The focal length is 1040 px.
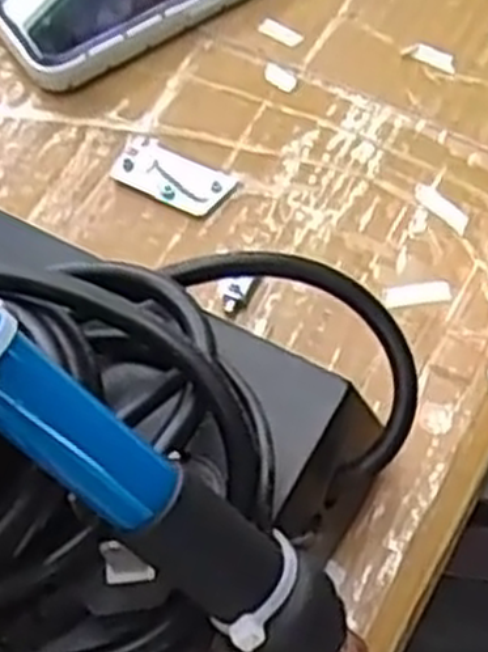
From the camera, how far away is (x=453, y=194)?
31.8cm

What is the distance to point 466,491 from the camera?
278mm

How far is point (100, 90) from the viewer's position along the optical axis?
34.5 cm

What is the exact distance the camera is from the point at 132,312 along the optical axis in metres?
0.208

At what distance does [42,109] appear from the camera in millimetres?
343

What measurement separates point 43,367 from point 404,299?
0.509 feet

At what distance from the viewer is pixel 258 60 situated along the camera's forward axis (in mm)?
345

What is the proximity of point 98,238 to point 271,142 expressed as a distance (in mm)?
62

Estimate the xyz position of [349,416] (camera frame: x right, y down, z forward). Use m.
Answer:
(0.026, 0.022, 0.250)

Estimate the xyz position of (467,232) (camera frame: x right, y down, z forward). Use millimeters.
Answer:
(68, -28, 312)

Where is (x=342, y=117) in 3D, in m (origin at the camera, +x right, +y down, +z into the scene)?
(0.031, -0.066, 0.330)

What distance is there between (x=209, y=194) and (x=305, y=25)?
0.074 m

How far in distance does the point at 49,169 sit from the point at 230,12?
0.083m

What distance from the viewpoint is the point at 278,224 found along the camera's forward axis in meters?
0.316

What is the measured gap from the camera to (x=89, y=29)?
13.38 inches

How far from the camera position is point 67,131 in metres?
0.338

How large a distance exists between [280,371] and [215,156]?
0.111 metres
